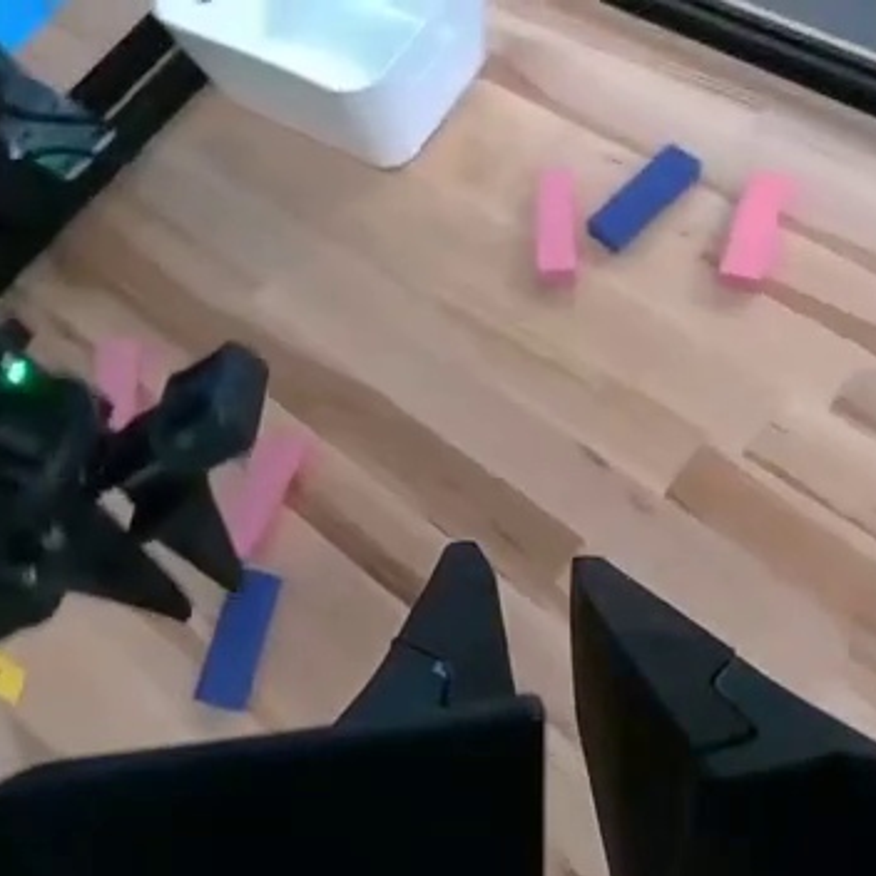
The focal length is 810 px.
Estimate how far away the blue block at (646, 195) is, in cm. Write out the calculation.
True size ≈ 7.8 cm
Edge pixels: (598, 240), (690, 155)
Size in pixels = √((690 − 598)² + (240 − 155)²) = 125 px
Distance from the camera = focal length × true size / size in pixels = 810 × 7.8 / 125 = 50.5 cm
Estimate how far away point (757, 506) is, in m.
0.427
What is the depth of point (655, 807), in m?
0.075
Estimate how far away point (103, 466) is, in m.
0.311
